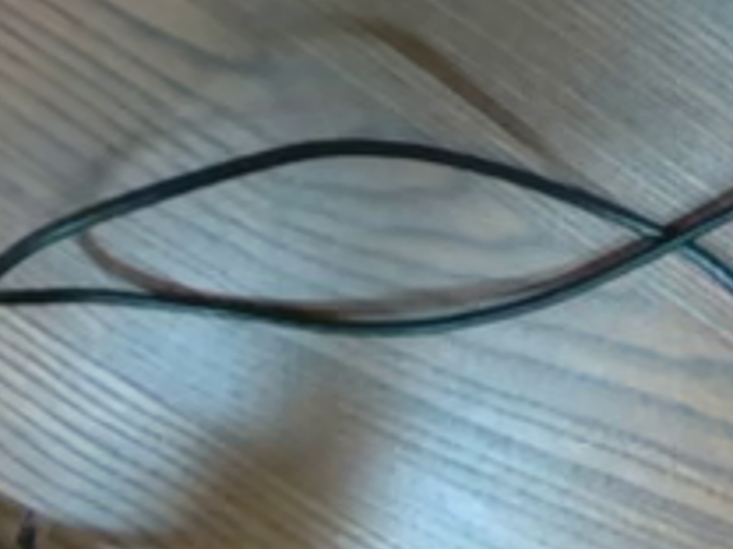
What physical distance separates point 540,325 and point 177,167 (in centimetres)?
12.4

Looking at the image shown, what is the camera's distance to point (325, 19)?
1.124 ft

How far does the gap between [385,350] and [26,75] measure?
139 millimetres

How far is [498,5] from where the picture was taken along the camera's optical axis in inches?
13.02

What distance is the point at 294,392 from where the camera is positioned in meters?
0.391

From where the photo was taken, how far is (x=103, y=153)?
0.373 metres

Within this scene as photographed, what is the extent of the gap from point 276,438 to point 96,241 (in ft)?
0.285

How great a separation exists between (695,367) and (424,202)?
0.334ft

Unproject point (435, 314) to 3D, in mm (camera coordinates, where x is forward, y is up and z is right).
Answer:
(371, -13, 23)

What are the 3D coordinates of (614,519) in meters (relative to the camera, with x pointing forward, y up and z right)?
(0.386, -0.083, 0.085)

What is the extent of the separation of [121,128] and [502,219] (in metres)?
0.121

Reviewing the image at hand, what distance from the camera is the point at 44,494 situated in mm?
425

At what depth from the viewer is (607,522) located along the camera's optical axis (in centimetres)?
38.7

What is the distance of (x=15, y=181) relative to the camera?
1.255ft

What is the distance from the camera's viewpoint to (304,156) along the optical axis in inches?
14.17

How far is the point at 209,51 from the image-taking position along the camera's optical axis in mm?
354

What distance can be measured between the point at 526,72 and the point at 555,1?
0.075 ft

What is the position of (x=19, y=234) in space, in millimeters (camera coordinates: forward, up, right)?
(389, 14, -108)
